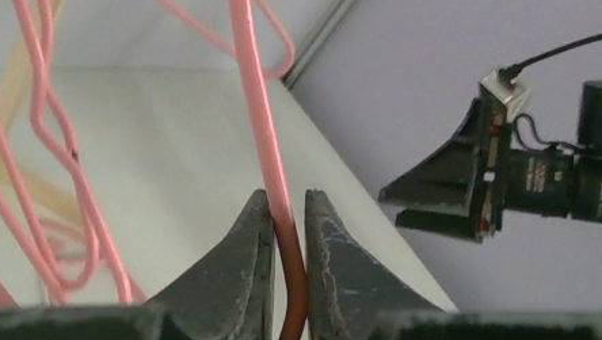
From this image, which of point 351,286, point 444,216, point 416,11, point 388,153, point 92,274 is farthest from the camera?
point 388,153

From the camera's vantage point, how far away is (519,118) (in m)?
0.532

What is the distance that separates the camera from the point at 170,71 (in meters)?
0.912

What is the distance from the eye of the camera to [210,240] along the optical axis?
2.384 feet

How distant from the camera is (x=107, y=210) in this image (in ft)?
2.184

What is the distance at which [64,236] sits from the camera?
2.006 ft

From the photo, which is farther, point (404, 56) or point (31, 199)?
point (404, 56)

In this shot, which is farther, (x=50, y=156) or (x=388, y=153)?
(x=388, y=153)

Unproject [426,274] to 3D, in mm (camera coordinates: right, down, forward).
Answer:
(200, 165, 943)

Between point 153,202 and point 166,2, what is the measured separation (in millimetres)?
277

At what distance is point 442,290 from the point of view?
3.281 ft

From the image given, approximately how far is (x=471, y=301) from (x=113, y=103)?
644 millimetres

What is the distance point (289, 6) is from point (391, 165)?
1.083ft

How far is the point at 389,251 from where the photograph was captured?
0.928m

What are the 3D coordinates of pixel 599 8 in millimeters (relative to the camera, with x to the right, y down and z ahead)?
(416, -225, 795)

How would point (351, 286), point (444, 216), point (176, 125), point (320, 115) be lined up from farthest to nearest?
point (320, 115)
point (176, 125)
point (444, 216)
point (351, 286)

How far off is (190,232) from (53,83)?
0.880 feet

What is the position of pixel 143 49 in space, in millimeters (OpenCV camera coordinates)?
(-232, -178, 844)

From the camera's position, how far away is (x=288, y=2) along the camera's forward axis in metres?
0.960

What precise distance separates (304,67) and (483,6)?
1.181ft

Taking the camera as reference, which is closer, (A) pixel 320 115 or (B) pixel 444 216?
(B) pixel 444 216

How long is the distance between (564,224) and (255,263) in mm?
868

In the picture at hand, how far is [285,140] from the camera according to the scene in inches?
38.16
